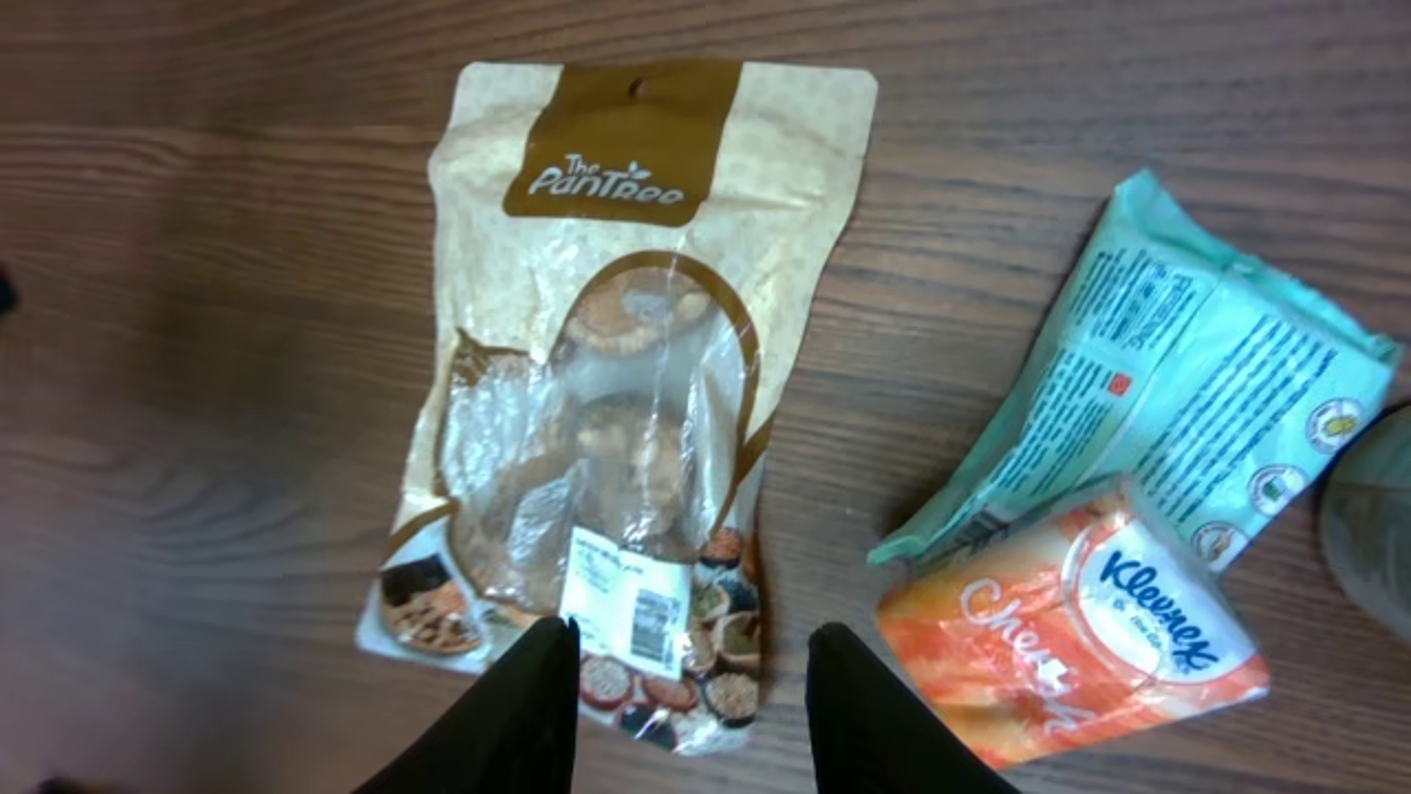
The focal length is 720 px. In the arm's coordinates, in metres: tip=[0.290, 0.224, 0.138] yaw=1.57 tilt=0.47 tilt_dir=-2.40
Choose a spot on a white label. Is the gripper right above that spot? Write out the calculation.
White label: pixel (625, 603)
Spot straight below the gripper: (848, 466)
Error right in the image ≈ -0.066 m
Error up in the image ≈ -0.045 m
Image right, in the arm's axes = (cos(yaw), sin(yaw)) = (cos(1.57), sin(1.57)) = (0.001, 1.000)
Image up, in the arm's axes = (-sin(yaw), cos(yaw)) = (-1.000, 0.001)
Move = error right * image right + error up * image up = -0.066 * (0.001, 1.000) + (-0.045) * (-1.000, 0.001) = (0.045, -0.066) m
Target = tip + move = (0.290, 0.224) + (0.045, -0.066) = (0.335, 0.158) m
Length of the move = sqrt(0.045^2 + (-0.066)^2) = 0.080 m
Lined up (within 0.02 m)? 0.080 >= 0.02, so no
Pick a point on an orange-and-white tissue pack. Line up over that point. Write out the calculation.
Orange-and-white tissue pack: pixel (1070, 640)
Spot straight below the gripper: (848, 466)
Error right in the image ≈ 0.060 m
Error up in the image ≈ -0.029 m
Image right, in the arm's axes = (cos(yaw), sin(yaw)) = (cos(1.57), sin(1.57)) = (0.001, 1.000)
Image up, in the arm's axes = (-sin(yaw), cos(yaw)) = (-1.000, 0.001)
Move = error right * image right + error up * image up = 0.060 * (0.001, 1.000) + (-0.029) * (-1.000, 0.001) = (0.029, 0.060) m
Target = tip + move = (0.290, 0.224) + (0.029, 0.060) = (0.319, 0.284) m
Length of the move = sqrt(0.029^2 + 0.060^2) = 0.067 m
Lined up before moving (within 0.02 m)? 0.067 >= 0.02, so no
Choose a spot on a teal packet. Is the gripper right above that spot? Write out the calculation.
Teal packet: pixel (1202, 378)
Spot straight below the gripper: (848, 466)
Error right in the image ≈ 0.090 m
Error up in the image ≈ 0.033 m
Image right, in the arm's axes = (cos(yaw), sin(yaw)) = (cos(1.57), sin(1.57)) = (0.001, 1.000)
Image up, in the arm's axes = (-sin(yaw), cos(yaw)) = (-1.000, 0.001)
Move = error right * image right + error up * image up = 0.090 * (0.001, 1.000) + 0.033 * (-1.000, 0.001) = (-0.033, 0.090) m
Target = tip + move = (0.290, 0.224) + (-0.033, 0.090) = (0.257, 0.314) m
Length of the move = sqrt((-0.033)^2 + 0.090^2) = 0.096 m
Lined up (within 0.02 m)? 0.096 >= 0.02, so no
